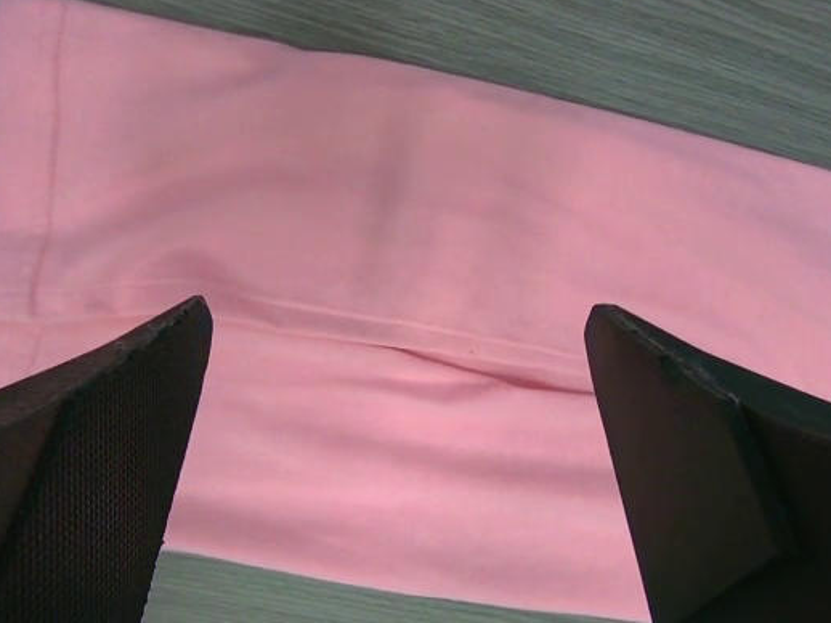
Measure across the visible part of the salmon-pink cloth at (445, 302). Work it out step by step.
True size: about 21.8 cm
Opposite edges: (389, 588), (489, 86)
Size in pixels = sqrt((489 - 389)^2 + (588 - 86)^2) = 512 px
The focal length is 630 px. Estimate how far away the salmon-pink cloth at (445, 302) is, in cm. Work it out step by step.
Distance from the camera = focal length * true size / size in pixels = 630 * 21.8 / 512 = 26.8 cm
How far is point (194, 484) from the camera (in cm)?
25.7
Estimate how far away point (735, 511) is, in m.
0.084
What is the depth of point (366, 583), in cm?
27.3
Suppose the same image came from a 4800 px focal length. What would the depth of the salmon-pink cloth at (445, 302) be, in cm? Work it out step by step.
Distance from the camera = focal length * true size / size in pixels = 4800 * 21.8 / 512 = 204.4 cm
